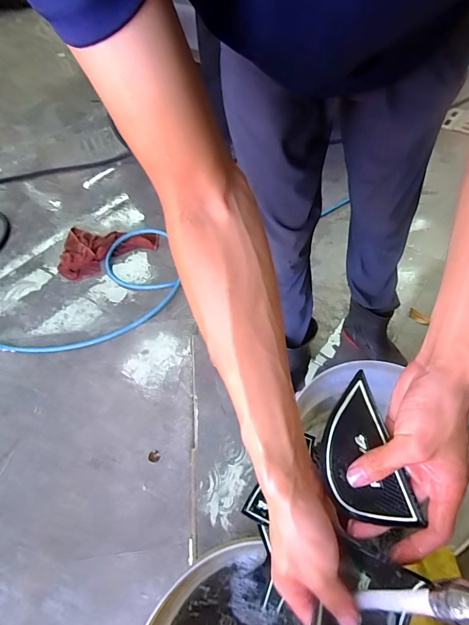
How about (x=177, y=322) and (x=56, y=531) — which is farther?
(x=177, y=322)

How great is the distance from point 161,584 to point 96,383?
1.780 feet

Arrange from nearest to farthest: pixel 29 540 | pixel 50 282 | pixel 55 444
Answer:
pixel 29 540 < pixel 55 444 < pixel 50 282

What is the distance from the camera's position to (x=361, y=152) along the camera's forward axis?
0.63m

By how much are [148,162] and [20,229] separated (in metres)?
1.60

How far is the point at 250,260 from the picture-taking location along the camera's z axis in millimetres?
289

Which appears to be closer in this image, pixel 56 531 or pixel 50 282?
pixel 56 531

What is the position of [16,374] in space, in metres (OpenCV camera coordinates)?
(-0.635, 0.183, 1.135)

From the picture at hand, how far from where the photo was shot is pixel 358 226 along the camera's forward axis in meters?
0.77

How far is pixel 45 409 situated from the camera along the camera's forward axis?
3.488ft

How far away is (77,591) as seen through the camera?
0.81m

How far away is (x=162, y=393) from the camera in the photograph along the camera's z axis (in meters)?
1.06

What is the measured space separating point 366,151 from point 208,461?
0.76 m

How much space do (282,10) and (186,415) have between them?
92.4cm

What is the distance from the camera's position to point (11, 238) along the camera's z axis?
1.58 metres

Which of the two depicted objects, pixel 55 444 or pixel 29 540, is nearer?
pixel 29 540

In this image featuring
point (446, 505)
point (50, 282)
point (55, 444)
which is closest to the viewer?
point (446, 505)

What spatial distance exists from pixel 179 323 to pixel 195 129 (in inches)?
37.18

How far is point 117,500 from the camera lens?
89.9 cm

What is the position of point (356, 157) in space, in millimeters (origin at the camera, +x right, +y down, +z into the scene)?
(227, -287, 653)

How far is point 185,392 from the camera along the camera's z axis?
1.05 metres

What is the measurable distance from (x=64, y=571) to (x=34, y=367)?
0.56 metres

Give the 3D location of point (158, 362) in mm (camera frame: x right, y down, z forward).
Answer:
(-222, 149, 1112)
